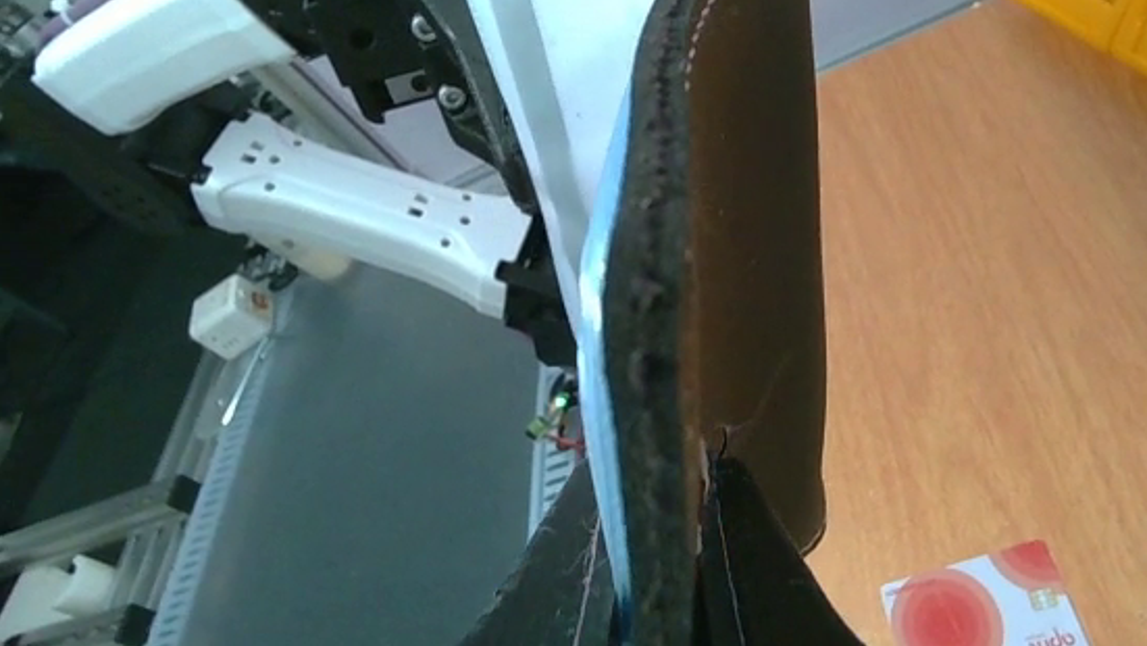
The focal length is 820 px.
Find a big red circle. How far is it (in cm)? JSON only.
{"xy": [944, 613], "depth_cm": 40.0}
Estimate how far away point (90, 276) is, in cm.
338.2
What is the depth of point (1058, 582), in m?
0.385
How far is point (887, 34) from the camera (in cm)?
76.4
